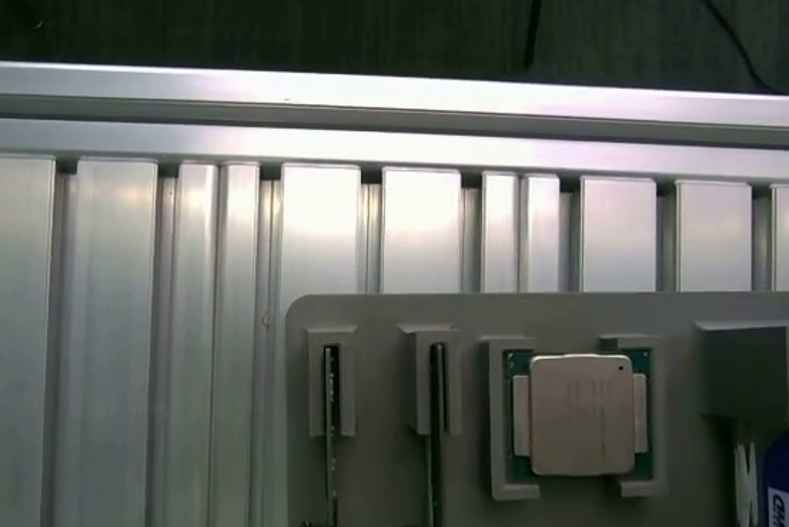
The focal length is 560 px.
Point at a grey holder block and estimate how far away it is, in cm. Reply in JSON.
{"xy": [421, 339], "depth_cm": 19.0}
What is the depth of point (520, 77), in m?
1.107
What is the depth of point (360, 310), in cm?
21.3
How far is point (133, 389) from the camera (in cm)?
21.6
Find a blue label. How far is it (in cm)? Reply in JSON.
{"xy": [781, 457], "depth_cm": 18.6}
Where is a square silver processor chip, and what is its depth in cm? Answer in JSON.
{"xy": [581, 396], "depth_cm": 19.9}
